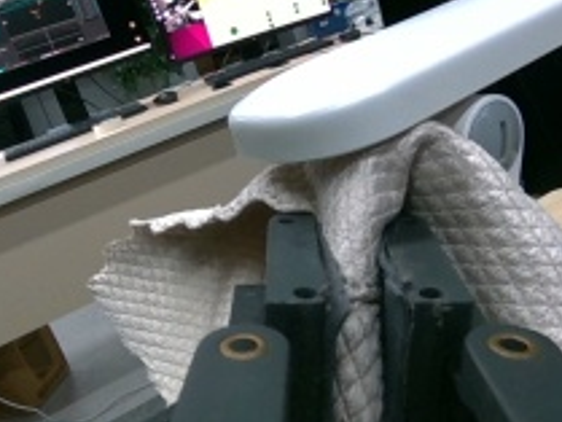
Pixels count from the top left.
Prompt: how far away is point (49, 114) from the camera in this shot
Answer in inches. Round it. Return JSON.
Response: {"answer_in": 89}

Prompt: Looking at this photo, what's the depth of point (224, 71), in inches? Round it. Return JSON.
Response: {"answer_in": 79}

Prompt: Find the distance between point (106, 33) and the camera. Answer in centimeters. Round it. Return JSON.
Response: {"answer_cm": 191}

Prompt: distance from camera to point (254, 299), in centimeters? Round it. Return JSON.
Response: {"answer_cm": 9}

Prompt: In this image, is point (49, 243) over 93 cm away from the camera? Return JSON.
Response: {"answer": true}

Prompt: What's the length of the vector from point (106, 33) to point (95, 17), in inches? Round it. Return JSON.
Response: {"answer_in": 2}

